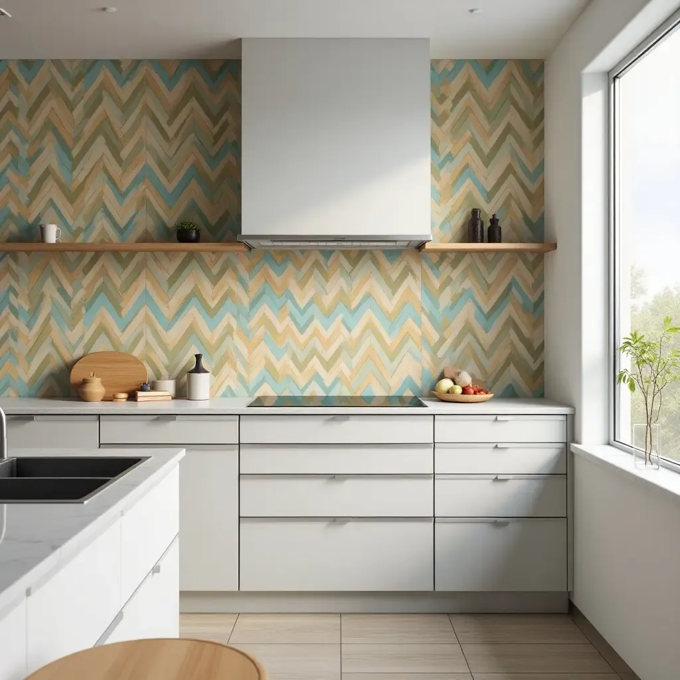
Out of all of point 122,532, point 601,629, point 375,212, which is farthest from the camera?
point 375,212

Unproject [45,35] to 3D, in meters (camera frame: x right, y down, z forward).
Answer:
(-1.43, -1.47, 3.42)

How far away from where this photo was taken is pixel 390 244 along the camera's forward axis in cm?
356

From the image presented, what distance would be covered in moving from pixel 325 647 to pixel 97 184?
102 inches

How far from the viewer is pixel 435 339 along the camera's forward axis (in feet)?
12.4

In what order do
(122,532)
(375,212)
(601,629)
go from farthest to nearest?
(375,212) → (601,629) → (122,532)

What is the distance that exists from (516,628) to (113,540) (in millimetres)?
2175

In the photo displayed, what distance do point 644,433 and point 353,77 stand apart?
2.08 m

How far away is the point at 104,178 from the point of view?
12.4ft

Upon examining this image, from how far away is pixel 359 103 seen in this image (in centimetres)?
339

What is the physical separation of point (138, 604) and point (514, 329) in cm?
255

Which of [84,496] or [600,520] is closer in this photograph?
[84,496]

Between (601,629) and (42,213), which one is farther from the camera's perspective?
(42,213)

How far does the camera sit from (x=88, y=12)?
3.15 m

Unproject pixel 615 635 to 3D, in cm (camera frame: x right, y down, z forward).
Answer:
(105, 113, 270)

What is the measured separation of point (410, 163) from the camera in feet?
11.1

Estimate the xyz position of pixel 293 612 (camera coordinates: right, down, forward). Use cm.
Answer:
(-22, 127, 330)

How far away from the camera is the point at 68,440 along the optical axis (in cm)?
328

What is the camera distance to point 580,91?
3170 mm

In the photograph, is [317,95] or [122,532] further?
[317,95]

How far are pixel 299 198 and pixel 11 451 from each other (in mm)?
1809

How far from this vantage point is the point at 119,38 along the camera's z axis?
11.3 feet

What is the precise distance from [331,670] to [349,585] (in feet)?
1.82
